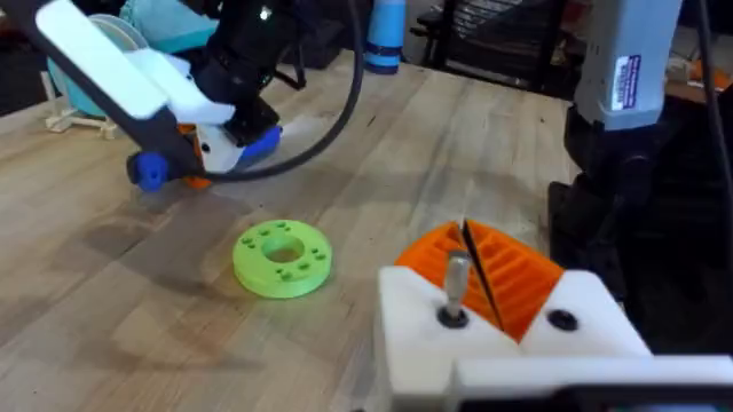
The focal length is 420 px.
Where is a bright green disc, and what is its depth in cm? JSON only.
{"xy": [283, 256], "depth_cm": 39.3}
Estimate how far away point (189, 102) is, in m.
0.309
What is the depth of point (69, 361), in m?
0.291
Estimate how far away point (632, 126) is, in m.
0.387
